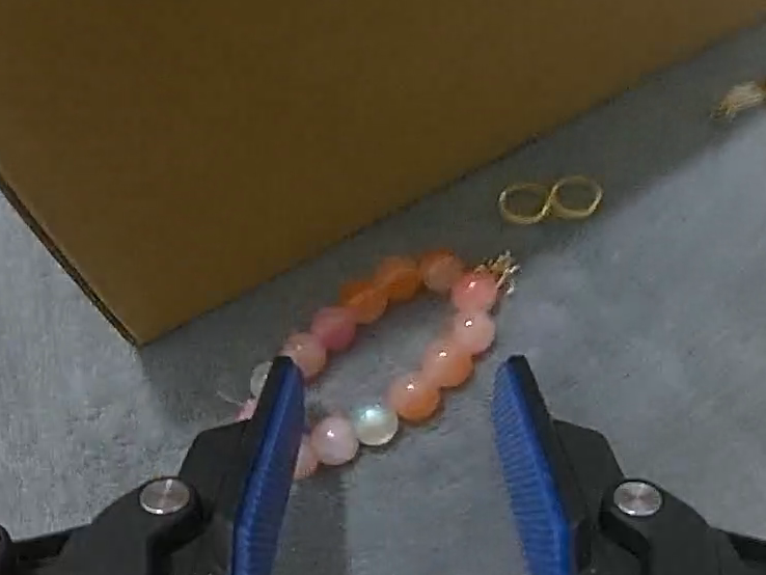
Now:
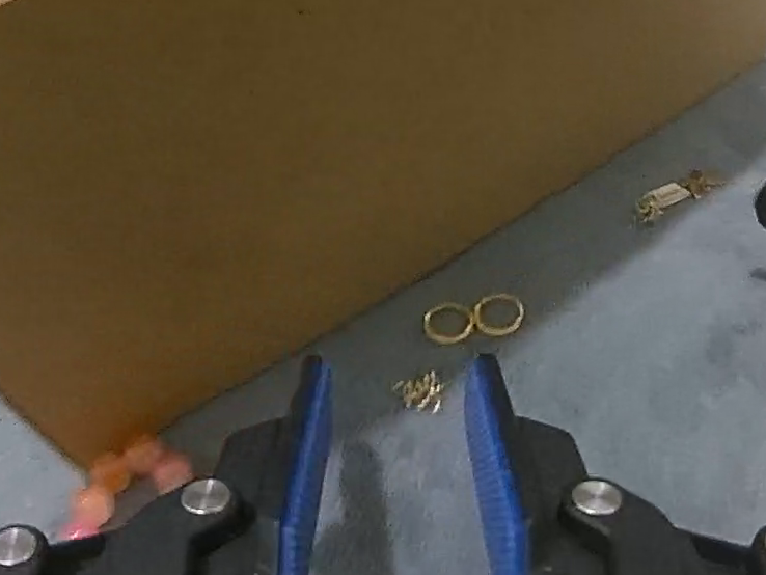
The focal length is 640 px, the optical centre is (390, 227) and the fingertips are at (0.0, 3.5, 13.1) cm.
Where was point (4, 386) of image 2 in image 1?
[62, 249]
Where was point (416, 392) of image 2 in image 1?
[490, 273]
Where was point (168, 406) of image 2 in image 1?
[230, 281]
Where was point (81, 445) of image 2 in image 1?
[137, 319]
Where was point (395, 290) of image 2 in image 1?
[468, 170]
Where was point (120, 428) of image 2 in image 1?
[180, 302]
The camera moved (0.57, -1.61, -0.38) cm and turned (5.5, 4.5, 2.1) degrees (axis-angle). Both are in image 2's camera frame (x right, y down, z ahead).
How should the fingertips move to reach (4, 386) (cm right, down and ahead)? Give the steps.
Same point in image 1: (62, 249)
Lens distortion: too large to triangulate
Estimated depth ~ 11.1 cm
Right of the camera ~ -7.9 cm
Down from the camera ~ 3.3 cm
Offset = (right, down, depth) - fingertips = (-7.9, 3.3, 11.1) - (0.0, 3.5, 13.1) = (-7.9, -0.2, -2.0) cm
Would closing now pinch that exact spot? no
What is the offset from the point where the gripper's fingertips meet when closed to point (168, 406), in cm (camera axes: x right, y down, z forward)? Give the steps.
Same point in image 1: (230, 281)
Lens distortion: too large to triangulate
Estimated depth ~ 14.4 cm
Right of the camera ~ -5.4 cm
Down from the camera ~ 4.3 cm
Offset = (right, down, depth) - fingertips = (-5.4, 4.3, 14.4) - (0.0, 3.5, 13.1) = (-5.4, 0.8, 1.3) cm
Would closing now pinch that exact spot? no
